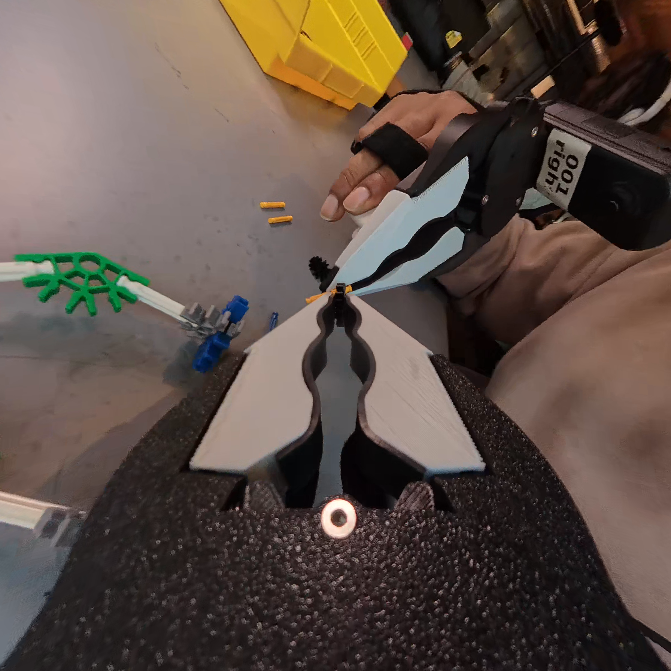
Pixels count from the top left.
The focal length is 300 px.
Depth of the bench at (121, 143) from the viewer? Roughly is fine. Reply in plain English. Roughly 0.17 m from the viewpoint.
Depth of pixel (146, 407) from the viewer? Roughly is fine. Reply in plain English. Roughly 0.13 m from the viewpoint.
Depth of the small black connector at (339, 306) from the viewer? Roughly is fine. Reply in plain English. Roughly 0.14 m from the viewpoint.
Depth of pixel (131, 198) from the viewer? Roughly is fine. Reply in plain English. Roughly 0.16 m from the viewpoint.
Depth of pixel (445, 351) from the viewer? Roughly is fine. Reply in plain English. Roughly 0.35 m from the viewpoint.
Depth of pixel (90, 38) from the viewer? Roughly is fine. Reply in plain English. Roughly 0.18 m from the viewpoint.
